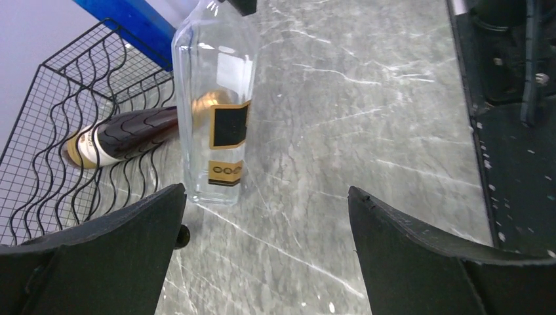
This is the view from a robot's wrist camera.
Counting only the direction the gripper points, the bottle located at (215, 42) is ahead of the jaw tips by 114 mm.
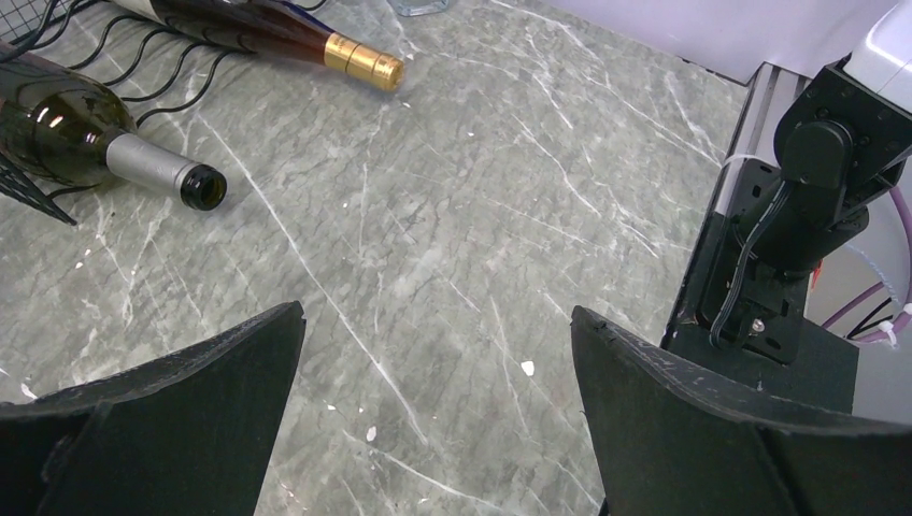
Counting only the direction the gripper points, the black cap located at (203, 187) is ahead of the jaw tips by 136 mm.
